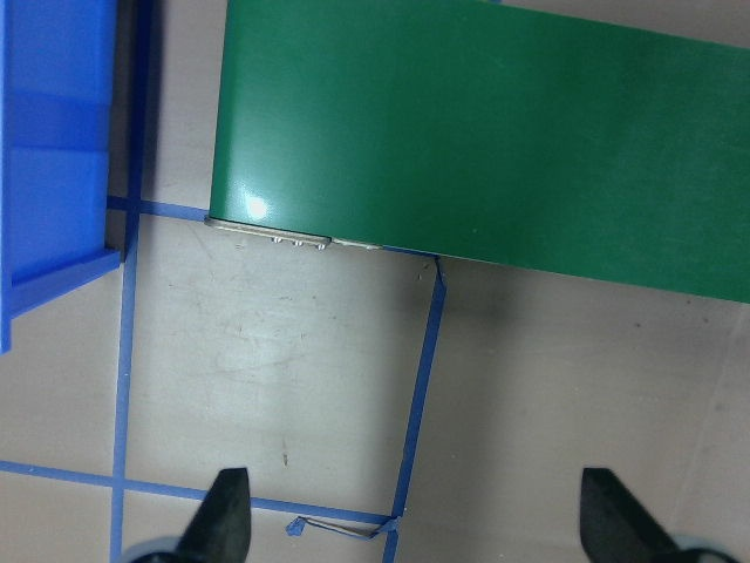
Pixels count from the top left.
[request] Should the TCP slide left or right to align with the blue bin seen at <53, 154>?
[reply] Left.
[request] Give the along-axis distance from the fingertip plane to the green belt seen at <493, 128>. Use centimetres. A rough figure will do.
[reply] 18 centimetres.
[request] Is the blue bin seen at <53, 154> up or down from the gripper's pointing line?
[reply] Up.
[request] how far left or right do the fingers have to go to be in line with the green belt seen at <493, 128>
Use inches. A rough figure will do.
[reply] 2 inches to the right.
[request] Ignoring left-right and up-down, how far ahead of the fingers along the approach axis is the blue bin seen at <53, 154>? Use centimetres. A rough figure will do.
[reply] 18 centimetres.
